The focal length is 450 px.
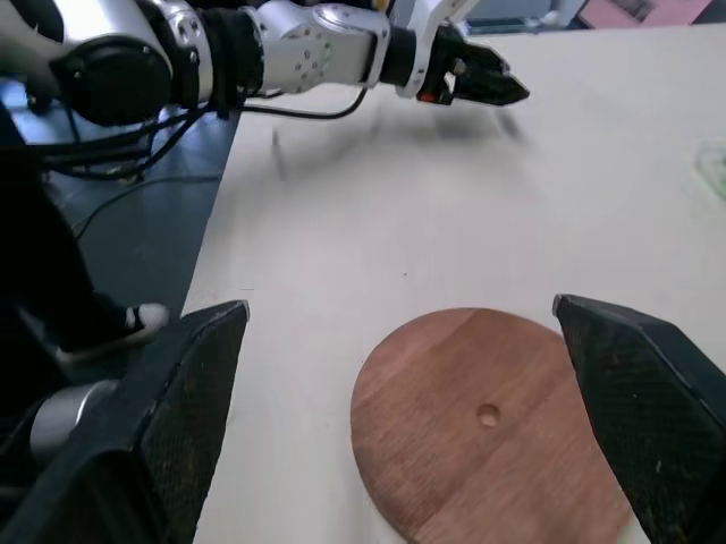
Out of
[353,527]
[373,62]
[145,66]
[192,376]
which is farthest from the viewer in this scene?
[373,62]

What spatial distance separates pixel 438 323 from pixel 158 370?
0.693 feet

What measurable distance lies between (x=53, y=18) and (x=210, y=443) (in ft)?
0.92

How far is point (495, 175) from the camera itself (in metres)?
0.38

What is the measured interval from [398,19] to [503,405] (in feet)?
1.08

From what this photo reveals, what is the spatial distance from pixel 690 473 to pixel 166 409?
72 mm

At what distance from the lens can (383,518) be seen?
0.658 feet

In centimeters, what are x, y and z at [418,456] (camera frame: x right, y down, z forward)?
(2.8, 8.8, 21.1)

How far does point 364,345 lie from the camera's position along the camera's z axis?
26.1cm

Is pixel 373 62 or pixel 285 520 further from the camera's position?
pixel 373 62

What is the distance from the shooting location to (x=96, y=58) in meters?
0.25

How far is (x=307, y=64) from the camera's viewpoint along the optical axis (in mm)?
347

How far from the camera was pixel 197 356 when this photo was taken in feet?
0.24

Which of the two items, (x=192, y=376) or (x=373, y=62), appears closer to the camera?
(x=192, y=376)

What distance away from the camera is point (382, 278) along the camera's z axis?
11.64 inches

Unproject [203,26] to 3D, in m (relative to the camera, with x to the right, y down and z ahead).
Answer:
(-0.105, -0.165, 0.299)

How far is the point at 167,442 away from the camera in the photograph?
6.1cm

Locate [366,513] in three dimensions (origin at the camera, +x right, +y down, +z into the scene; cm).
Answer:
(0.4, 11.0, 20.2)

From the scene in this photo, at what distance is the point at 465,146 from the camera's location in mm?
401

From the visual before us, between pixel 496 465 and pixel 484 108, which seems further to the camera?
pixel 484 108

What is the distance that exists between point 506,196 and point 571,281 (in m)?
0.09

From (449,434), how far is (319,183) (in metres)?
0.23

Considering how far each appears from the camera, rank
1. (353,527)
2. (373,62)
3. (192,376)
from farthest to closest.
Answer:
(373,62), (353,527), (192,376)
